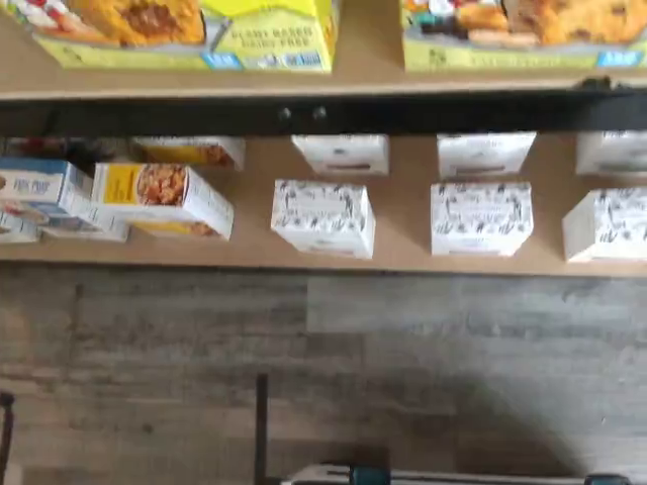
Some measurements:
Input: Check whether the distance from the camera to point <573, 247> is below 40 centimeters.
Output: no
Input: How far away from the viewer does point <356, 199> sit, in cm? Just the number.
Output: 78.9
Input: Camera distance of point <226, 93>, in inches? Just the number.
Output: 13.0
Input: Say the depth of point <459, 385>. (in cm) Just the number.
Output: 97.4
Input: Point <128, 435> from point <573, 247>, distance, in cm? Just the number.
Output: 78.2
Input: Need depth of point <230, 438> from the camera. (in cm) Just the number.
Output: 102.2
